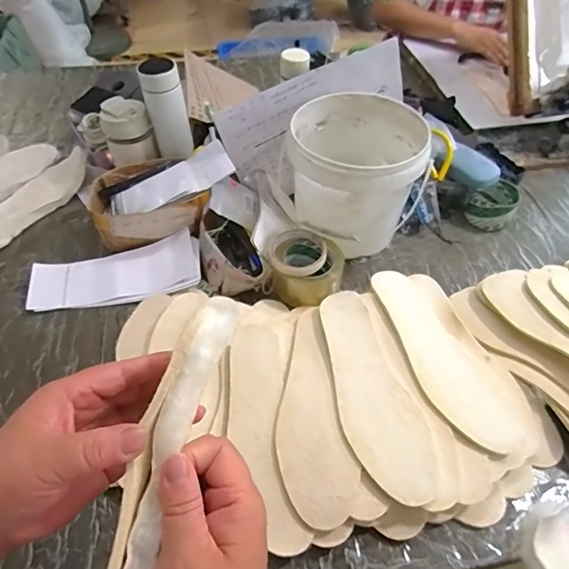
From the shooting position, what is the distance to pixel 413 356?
57.6cm

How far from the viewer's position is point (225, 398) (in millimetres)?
559

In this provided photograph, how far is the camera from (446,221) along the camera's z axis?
82.6 cm

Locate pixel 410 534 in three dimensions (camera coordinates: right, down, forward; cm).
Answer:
(13.7, 27.2, 48.7)

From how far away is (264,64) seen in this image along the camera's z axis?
1200mm

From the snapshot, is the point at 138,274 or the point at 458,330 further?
the point at 138,274

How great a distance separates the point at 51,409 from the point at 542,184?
956mm

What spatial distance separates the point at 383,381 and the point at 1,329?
55.4cm

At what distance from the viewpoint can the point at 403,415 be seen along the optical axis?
1.696ft

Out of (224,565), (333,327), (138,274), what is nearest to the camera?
(224,565)

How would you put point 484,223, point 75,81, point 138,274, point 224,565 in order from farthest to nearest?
point 75,81 > point 484,223 > point 138,274 > point 224,565

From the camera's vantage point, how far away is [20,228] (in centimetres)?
79.4

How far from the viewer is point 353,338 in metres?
0.58

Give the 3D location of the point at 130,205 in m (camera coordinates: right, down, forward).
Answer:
(-0.273, -0.140, 0.791)

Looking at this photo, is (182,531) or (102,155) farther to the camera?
(102,155)

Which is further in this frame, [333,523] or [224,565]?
[333,523]

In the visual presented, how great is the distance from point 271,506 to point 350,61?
65.2cm

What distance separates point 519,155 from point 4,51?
61.46 inches

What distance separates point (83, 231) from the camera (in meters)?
0.80

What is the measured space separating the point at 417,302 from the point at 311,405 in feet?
0.72

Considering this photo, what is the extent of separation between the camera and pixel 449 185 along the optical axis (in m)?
0.82

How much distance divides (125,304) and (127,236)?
0.385 ft

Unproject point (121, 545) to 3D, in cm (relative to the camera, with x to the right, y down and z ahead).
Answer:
(-8.6, 13.8, 23.6)
